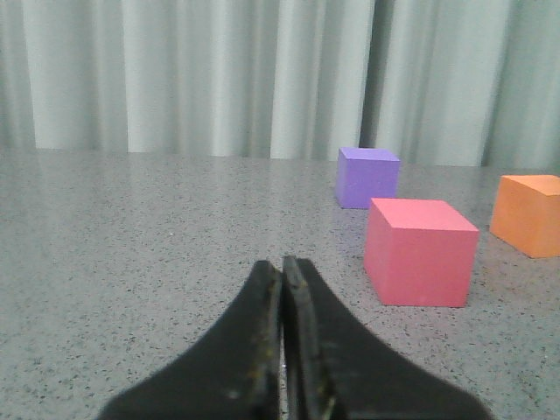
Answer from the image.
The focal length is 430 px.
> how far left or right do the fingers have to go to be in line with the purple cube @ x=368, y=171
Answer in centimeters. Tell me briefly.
10.3 centimetres to the right, roughly.
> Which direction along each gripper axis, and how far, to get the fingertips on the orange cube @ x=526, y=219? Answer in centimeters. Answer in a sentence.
It's 23.1 centimetres to the right, 9.2 centimetres down and 26.7 centimetres forward.
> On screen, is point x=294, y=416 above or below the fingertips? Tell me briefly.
Point x=294, y=416 appears below the fingertips in the picture.
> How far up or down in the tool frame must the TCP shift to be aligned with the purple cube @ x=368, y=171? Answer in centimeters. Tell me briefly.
It's 7.3 centimetres down.
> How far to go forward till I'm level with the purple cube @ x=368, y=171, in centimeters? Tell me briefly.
35.7 centimetres ahead.
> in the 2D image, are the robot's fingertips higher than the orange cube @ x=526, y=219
No.
